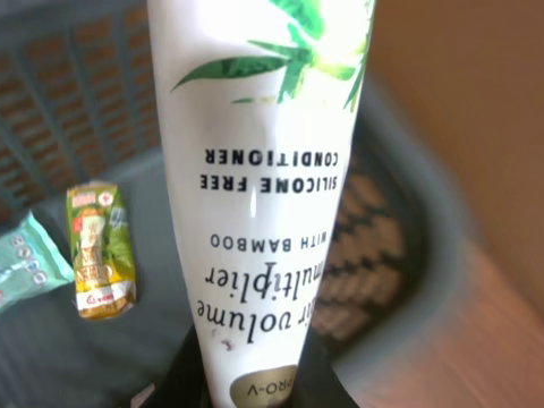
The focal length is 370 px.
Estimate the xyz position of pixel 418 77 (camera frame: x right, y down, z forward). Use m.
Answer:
(0.203, -0.176, 0.530)

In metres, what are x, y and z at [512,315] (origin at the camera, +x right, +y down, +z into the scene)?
(0.352, 0.164, 0.567)

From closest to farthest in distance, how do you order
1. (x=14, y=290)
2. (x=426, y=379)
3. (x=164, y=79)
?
(x=164, y=79) < (x=14, y=290) < (x=426, y=379)

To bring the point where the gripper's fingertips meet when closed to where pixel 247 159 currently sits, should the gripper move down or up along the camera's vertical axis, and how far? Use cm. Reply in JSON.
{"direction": "up", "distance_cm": 4.1}

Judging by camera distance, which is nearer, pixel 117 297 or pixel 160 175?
pixel 117 297

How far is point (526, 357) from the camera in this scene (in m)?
0.55

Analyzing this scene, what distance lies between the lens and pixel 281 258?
62mm

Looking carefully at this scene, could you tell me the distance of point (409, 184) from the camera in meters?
0.49

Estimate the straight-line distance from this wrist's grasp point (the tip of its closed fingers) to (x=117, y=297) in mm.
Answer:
307

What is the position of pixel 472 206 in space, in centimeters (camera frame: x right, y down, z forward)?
(29.8, 0.4, 57.6)

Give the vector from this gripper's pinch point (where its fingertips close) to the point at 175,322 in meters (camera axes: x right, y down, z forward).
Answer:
(-0.099, 0.098, 0.306)

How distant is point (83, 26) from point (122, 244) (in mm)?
229

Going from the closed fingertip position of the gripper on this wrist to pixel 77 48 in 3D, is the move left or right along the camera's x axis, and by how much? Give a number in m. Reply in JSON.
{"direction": "left", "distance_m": 0.133}

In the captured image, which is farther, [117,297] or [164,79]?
[117,297]

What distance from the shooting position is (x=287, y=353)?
0.213 feet

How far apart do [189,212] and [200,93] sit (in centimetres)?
2.1

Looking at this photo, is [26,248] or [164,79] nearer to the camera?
[164,79]

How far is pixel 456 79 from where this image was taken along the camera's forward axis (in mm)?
492

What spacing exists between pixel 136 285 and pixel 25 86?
0.756 ft

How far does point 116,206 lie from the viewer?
39.3 cm

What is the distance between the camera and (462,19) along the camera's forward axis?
17.65 inches

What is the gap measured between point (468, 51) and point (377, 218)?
9.35 inches

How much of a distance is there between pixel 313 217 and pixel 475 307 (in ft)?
1.92

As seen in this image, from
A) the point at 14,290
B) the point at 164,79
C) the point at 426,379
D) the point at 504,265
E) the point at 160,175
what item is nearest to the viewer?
the point at 164,79

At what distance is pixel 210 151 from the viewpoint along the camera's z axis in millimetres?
61

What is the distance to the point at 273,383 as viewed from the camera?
6.2 centimetres

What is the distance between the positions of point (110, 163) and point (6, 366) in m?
0.23
